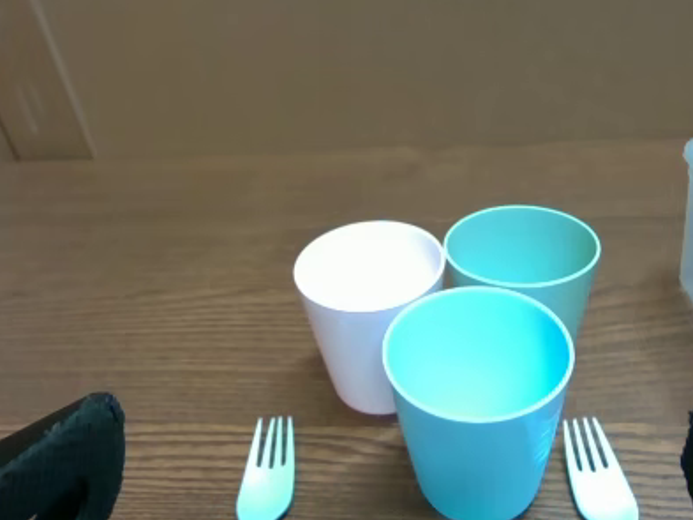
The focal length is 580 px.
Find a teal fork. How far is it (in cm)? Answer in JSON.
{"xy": [268, 475], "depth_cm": 27.4}
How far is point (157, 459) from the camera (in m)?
0.29
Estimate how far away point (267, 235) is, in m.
0.48
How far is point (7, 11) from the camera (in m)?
0.58
